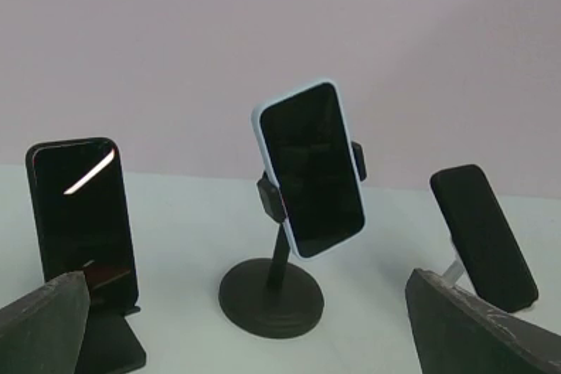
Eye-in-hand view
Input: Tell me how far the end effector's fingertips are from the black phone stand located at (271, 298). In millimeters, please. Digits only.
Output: 434
